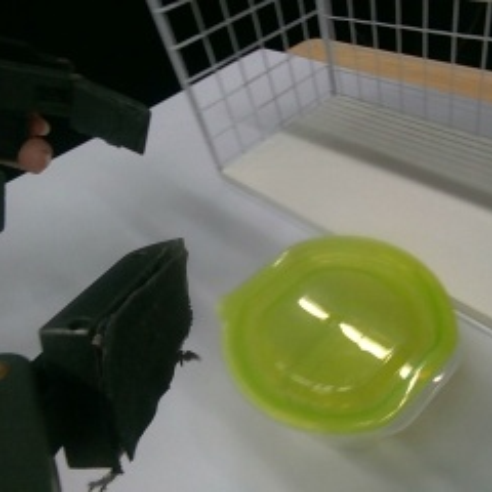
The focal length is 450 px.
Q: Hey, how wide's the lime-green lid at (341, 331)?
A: 101 mm.
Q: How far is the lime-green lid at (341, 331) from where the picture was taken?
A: 206 mm.
